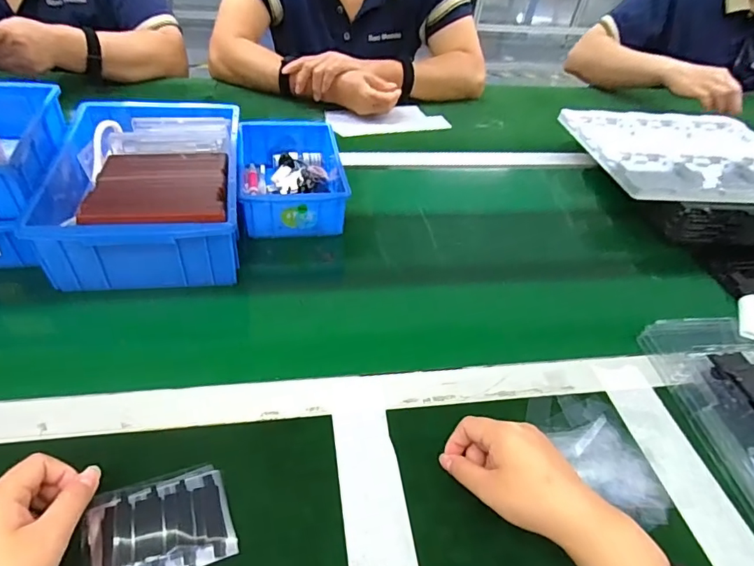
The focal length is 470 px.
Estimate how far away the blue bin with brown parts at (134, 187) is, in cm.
58.2
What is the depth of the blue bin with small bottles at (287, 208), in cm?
64.7
